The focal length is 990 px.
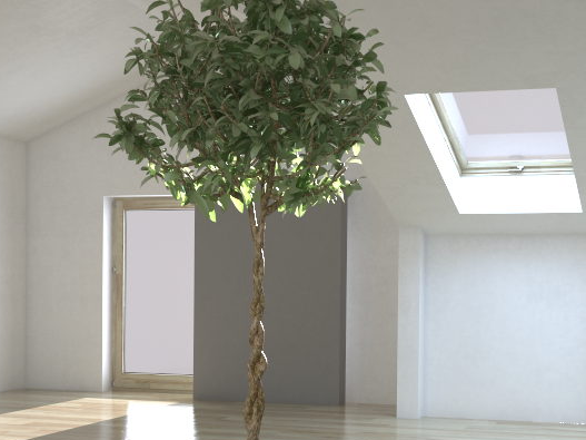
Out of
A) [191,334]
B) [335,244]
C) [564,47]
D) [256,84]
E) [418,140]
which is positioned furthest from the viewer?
[191,334]

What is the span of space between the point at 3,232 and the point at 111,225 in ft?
3.71

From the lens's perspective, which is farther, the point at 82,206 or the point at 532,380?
the point at 82,206

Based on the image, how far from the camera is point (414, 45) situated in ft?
20.8

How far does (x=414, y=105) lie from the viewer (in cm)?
712

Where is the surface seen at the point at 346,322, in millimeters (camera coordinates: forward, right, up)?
(10048, 543, -1044)

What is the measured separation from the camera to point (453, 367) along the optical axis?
873 centimetres

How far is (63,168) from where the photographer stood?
11472 millimetres

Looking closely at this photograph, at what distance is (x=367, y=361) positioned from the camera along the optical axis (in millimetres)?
9931

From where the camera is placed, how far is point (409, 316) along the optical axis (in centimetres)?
875

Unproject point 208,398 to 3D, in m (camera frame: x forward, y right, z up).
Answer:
(10.24, -0.87, -1.84)

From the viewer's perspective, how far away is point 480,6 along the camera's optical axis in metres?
5.87

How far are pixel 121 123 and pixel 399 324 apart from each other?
250 inches

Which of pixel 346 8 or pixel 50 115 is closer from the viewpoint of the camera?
pixel 346 8

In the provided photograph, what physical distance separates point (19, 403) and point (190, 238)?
8.18ft

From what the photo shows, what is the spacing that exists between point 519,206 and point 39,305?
5851 mm

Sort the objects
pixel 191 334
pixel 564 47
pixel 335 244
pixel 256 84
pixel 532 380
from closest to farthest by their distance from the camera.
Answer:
pixel 256 84 → pixel 564 47 → pixel 532 380 → pixel 335 244 → pixel 191 334

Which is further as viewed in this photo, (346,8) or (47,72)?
(47,72)

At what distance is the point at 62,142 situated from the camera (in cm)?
1150

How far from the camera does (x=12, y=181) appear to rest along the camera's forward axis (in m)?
11.4

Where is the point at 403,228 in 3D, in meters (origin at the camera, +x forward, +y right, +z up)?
(8.84, 0.99, -0.08)

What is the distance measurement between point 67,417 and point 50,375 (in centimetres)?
265

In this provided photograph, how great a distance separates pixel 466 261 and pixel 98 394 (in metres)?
4.40
